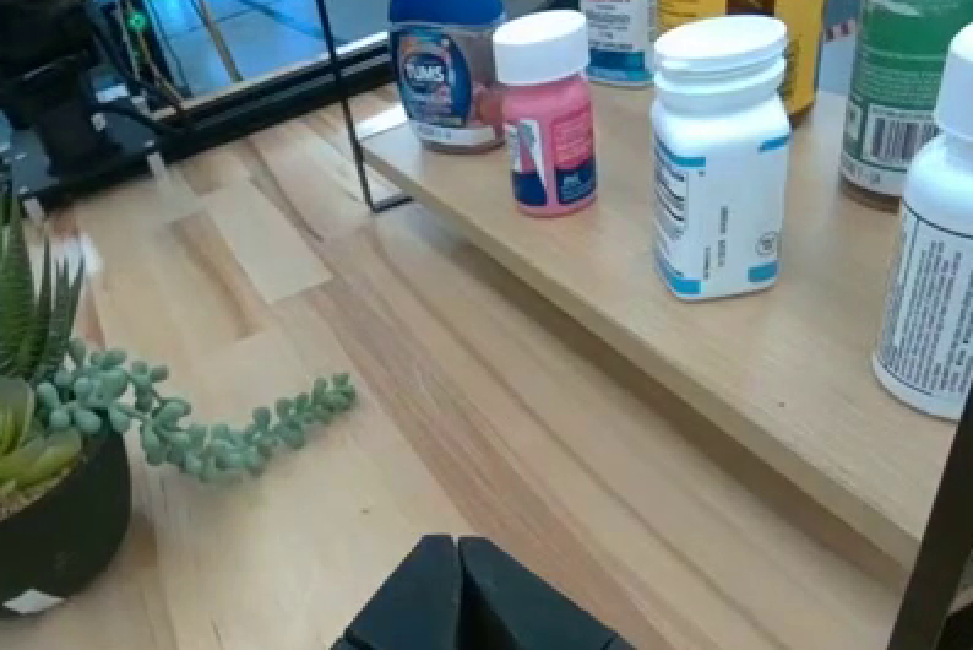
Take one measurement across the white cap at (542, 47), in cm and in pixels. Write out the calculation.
Real size ≈ 3.6 cm
Endpoints: (496, 54), (586, 41)
Size in pixels = √((586 − 496)² + (54 − 41)²) = 91 px
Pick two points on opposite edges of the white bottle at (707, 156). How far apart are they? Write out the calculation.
Real size ≈ 4.1 cm
Endpoints: (656, 158), (788, 155)
Size in pixels = √((788 − 656)² + (158 − 155)²) = 132 px
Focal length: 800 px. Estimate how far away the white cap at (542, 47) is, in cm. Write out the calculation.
Depth = focal length × real size ÷ size in pixels = 800 × 3.6 ÷ 91 = 31.6 cm
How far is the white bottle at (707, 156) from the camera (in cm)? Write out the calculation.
Depth = focal length × real size ÷ size in pixels = 800 × 4.1 ÷ 132 = 24.8 cm
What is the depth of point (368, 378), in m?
0.377
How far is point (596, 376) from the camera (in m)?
0.341
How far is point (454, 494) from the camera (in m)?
0.306
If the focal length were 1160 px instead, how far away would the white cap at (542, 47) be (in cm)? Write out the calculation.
Depth = focal length × real size ÷ size in pixels = 1160 × 3.6 ÷ 91 = 45.9 cm
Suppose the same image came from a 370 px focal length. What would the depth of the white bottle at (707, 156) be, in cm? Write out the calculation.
Depth = focal length × real size ÷ size in pixels = 370 × 4.1 ÷ 132 = 11.5 cm
